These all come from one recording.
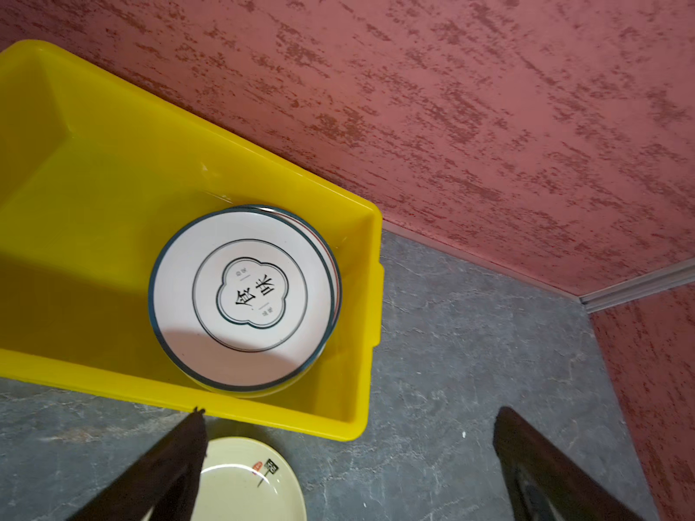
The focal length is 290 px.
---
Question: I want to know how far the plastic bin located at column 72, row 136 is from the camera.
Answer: About 0.322 m

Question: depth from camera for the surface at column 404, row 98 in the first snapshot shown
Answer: About 0.344 m

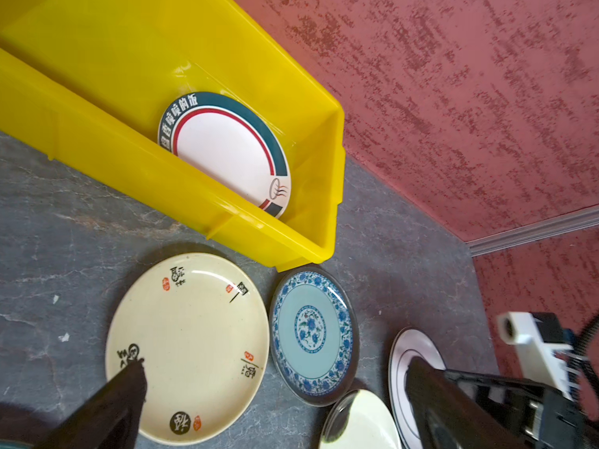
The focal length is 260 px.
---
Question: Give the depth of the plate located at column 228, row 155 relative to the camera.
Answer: About 0.339 m

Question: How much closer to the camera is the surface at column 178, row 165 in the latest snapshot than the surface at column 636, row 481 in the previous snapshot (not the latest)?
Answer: 0.336 m

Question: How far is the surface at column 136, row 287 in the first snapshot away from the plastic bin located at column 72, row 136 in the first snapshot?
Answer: About 0.178 m

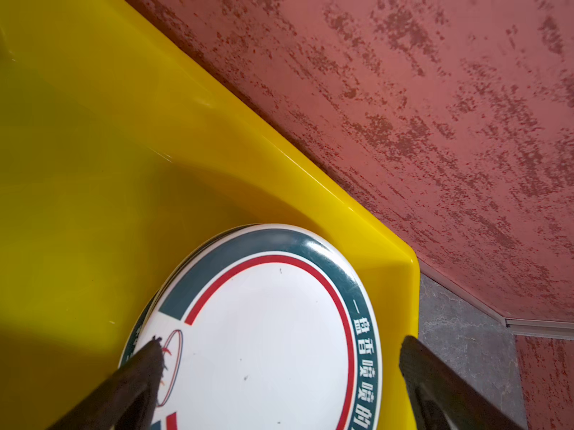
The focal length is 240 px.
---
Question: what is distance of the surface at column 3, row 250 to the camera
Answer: About 0.139 m

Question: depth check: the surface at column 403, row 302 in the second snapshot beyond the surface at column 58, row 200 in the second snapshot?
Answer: Yes

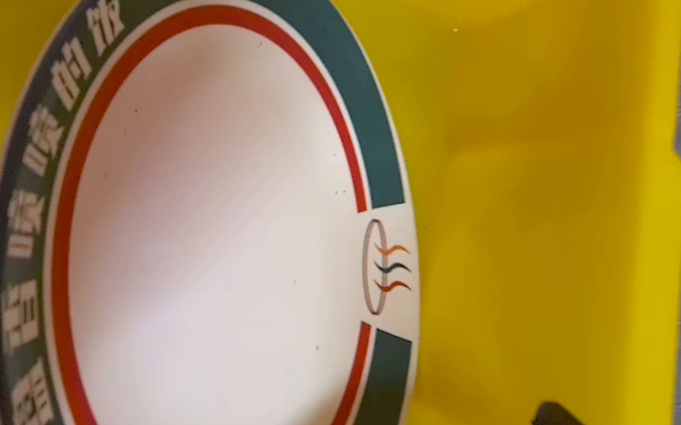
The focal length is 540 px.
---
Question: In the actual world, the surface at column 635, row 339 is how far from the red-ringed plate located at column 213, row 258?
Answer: About 0.116 m

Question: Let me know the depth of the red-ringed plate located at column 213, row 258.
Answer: About 0.153 m

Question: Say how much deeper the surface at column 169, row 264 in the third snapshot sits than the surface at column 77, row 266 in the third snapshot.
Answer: About 0.033 m

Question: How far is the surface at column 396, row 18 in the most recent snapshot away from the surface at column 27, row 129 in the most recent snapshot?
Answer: About 0.182 m

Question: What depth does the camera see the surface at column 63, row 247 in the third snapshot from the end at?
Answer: About 0.207 m

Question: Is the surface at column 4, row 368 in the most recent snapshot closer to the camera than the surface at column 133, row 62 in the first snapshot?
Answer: Yes

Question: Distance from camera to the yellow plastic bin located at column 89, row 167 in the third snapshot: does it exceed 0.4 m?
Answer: No

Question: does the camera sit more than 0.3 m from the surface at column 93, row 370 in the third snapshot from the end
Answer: No

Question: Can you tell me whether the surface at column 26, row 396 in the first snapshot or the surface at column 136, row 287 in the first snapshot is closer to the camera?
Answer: The surface at column 26, row 396 in the first snapshot

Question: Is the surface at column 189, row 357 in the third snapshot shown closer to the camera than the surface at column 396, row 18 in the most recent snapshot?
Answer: Yes

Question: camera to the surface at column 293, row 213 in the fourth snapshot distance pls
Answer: About 0.175 m

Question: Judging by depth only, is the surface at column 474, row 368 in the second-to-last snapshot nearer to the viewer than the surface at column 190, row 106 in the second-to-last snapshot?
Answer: No

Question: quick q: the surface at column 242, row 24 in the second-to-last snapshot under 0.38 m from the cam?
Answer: Yes

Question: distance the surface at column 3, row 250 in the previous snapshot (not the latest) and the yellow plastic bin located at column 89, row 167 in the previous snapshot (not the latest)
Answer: About 0.066 m

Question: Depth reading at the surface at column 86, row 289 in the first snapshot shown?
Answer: About 0.277 m

